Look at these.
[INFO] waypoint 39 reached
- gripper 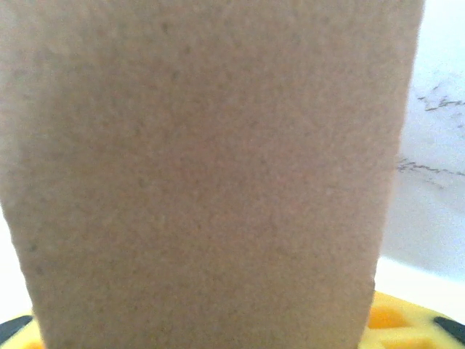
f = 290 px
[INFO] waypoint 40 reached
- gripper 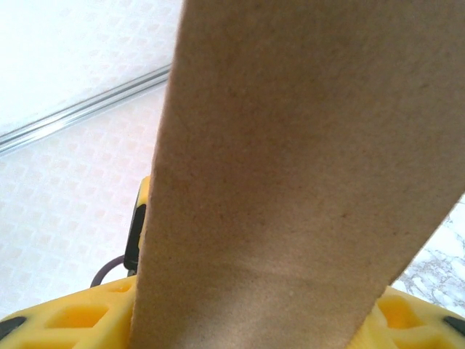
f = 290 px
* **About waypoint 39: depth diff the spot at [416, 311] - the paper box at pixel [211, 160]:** 20mm.
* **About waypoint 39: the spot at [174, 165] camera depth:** 45mm.
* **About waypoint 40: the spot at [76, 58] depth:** 610mm.
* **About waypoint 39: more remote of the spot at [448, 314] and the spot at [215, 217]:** The spot at [448, 314].
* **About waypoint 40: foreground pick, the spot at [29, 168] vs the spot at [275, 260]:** The spot at [275, 260].
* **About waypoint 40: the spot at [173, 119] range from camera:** 49mm.
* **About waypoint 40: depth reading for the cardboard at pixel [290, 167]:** 50mm.
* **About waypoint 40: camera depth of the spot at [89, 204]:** 746mm.
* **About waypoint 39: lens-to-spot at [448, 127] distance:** 98mm.
